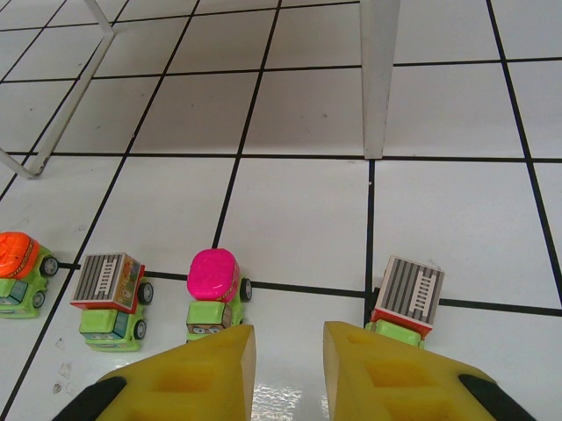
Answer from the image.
<question>Is point x=78, y=377 less than 40 centimeters from the camera?</question>
<answer>yes</answer>
<question>From this vantage point, how far off is point x=450, y=316?</question>
<answer>18.5 centimeters</answer>
<question>I want to know how far point x=179, y=174 is from the camera.</question>
<answer>26.8 centimeters</answer>
<question>camera to point x=319, y=310 distance pls</question>
<answer>19.8 centimeters</answer>
<question>whats closer to the camera point x=384, y=344 or point x=102, y=341</question>
<answer>point x=384, y=344</answer>
